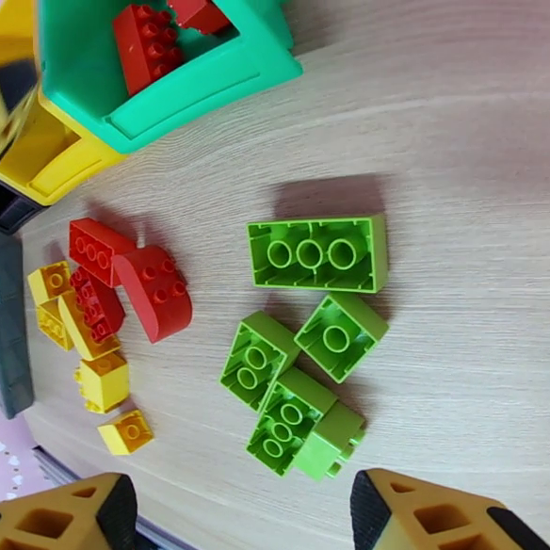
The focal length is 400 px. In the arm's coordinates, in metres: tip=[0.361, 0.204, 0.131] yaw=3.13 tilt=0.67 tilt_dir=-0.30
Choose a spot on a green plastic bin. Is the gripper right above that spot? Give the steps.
Green plastic bin: at (244, 60)
Spot straight below the gripper: (394, 337)
Gap right in the picture ≈ -0.056 m
Gap up in the picture ≈ 0.125 m
Picture right, in the arm's axes = (cos(yaw), sin(yaw)) = (cos(3.13), sin(3.13)) = (-1.000, 0.012)
Picture up, in the arm's axes = (-sin(yaw), cos(yaw)) = (-0.012, -1.000)
Move = gap right × picture right + gap up × picture up = -0.056 × (-1.000, 0.012) + 0.125 × (-0.012, -1.000) = (0.054, -0.126) m
Target = tip + move = (0.361, 0.204) + (0.054, -0.126) = (0.415, 0.078) m
Distance to move = √(0.054² + (-0.126)²) = 0.137 m
Lined up (within 0.02 m)? 0.137 ≥ 0.02, so no
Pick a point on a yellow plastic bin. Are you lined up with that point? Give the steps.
Yellow plastic bin: at (79, 157)
Spot straight below the gripper: (394, 337)
Gap right in the picture ≈ -0.189 m
Gap up in the picture ≈ 0.093 m
Picture right, in the arm's axes = (cos(yaw), sin(yaw)) = (cos(3.13), sin(3.13)) = (-1.000, 0.012)
Picture up, in the arm's axes = (-sin(yaw), cos(yaw)) = (-0.012, -1.000)
Move = gap right × picture right + gap up × picture up = -0.189 × (-1.000, 0.012) + 0.093 × (-0.012, -1.000) = (0.188, -0.095) m
Target = tip + move = (0.361, 0.204) + (0.188, -0.095) = (0.549, 0.109) m
Distance to move = √(0.188² + (-0.095)²) = 0.211 m
Lined up (within 0.02 m)? 0.211 ≥ 0.02, so no
